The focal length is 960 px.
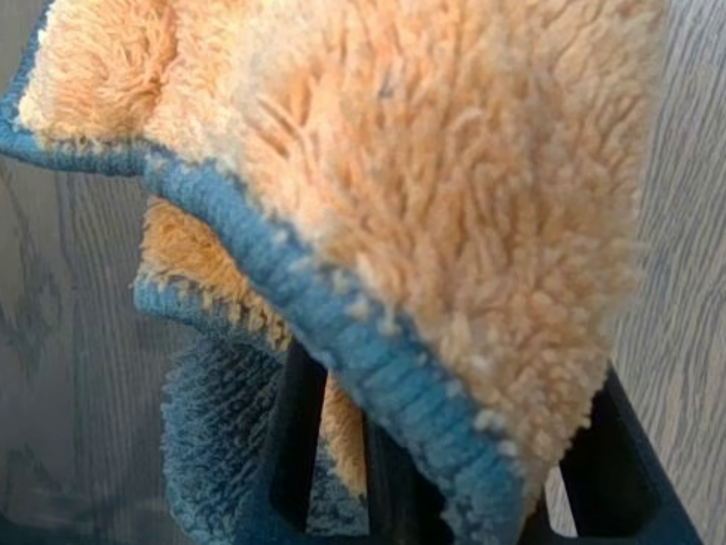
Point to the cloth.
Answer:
(380, 33)

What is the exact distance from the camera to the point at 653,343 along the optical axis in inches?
18.35

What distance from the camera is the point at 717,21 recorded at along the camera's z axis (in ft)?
1.317

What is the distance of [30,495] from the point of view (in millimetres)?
524

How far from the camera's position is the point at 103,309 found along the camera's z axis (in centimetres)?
47.6

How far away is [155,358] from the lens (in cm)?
48.5
